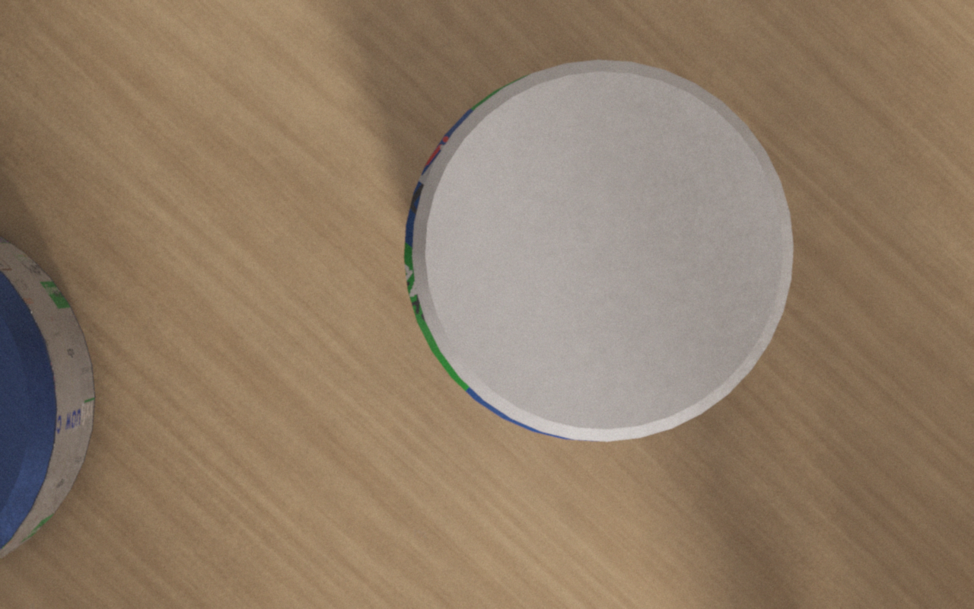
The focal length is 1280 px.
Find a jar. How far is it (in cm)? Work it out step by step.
Position in the image: (598, 251)
Endpoints: (545, 70), (652, 433)
Apparent size = √((652 − 545)² + (433 − 70)²) = 378 px
Real size ≈ 5.5 cm
Depth = focal length × real size / apparent size = 1280 × 5.5 / 378 = 18.6 cm
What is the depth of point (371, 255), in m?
0.30
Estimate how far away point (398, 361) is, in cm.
29.8
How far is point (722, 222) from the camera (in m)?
0.18
